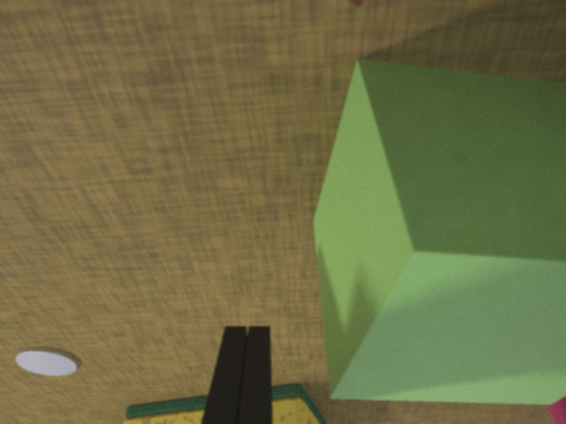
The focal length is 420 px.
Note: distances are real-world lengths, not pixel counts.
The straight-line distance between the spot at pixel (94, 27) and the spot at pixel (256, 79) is 0.03 m.
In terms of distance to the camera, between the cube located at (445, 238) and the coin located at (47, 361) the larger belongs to the coin.
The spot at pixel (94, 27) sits 0.08 m from the camera.
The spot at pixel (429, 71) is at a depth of 0.09 m.
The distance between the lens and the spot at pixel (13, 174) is 0.11 m.
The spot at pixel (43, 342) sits 0.17 m from the camera.
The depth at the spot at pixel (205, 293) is 0.15 m.
